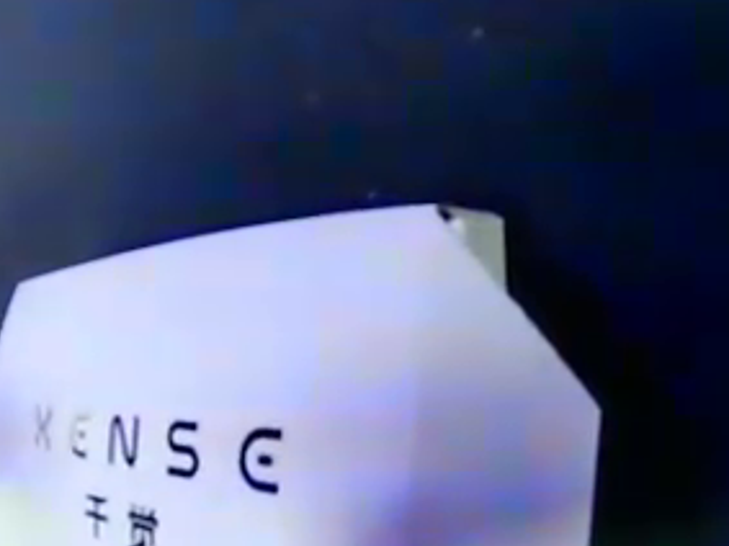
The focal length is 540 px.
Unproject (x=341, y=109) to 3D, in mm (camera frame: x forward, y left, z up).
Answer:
(167, 8, 52)

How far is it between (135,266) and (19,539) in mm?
121

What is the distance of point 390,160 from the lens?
161mm

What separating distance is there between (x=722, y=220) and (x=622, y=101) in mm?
41

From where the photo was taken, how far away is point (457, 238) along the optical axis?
114mm

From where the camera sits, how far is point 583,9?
5.08 inches

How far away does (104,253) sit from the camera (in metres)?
0.23

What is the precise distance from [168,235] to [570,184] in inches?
5.96

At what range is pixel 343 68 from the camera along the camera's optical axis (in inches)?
6.49

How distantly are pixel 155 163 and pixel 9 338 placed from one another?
9.6 cm

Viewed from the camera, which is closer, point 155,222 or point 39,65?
point 155,222

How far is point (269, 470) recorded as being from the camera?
11.2 centimetres

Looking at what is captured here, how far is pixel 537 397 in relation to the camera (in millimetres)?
99

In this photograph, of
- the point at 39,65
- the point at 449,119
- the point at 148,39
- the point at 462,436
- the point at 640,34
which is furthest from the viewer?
the point at 39,65

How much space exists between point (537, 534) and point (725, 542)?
0.283ft

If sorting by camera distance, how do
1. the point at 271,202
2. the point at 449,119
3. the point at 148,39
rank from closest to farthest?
1. the point at 449,119
2. the point at 271,202
3. the point at 148,39

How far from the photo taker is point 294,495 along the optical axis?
10.8cm

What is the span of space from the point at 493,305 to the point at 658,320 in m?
0.06

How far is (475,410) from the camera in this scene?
0.325 feet

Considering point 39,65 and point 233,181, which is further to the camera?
point 39,65

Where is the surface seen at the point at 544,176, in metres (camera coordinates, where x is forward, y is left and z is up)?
(0.140, -0.047, 0.028)

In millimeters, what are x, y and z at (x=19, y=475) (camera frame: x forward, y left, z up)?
(170, 139, -67)
